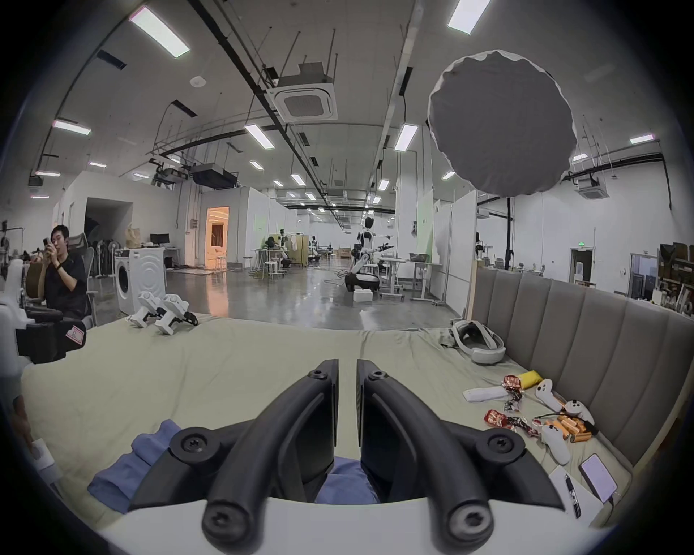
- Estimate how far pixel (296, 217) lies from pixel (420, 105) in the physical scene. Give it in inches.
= 220.1
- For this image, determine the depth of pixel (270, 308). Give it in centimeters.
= 307.0
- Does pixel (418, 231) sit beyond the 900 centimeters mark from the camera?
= no
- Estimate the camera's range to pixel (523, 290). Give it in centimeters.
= 61.5
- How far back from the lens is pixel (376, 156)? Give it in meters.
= 6.126
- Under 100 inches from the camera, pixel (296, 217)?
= no
